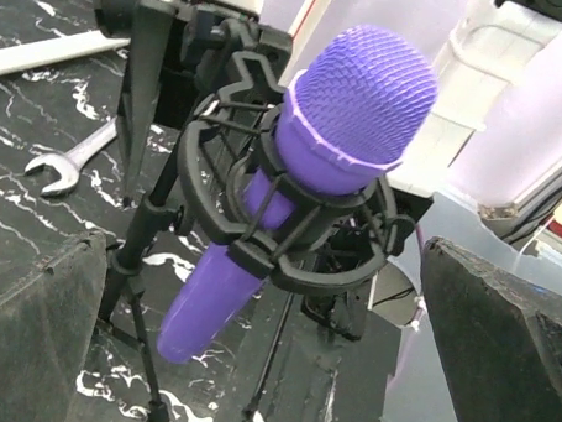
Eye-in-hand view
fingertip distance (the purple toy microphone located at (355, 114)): 5.3 centimetres
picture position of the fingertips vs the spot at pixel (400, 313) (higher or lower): higher
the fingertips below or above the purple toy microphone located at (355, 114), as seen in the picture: below
